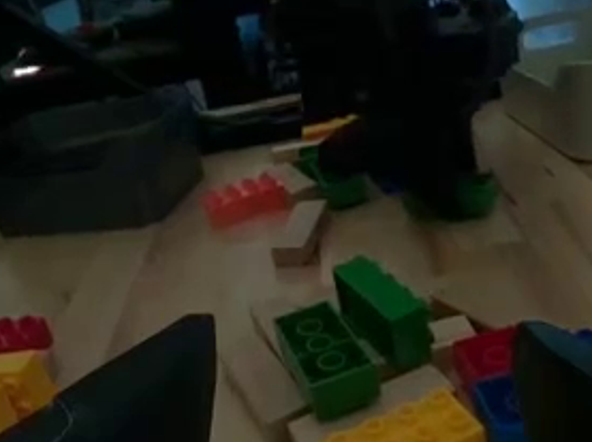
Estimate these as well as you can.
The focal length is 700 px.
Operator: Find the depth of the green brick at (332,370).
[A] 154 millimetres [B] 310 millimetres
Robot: B
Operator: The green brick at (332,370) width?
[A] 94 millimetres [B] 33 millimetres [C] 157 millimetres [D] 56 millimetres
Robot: B
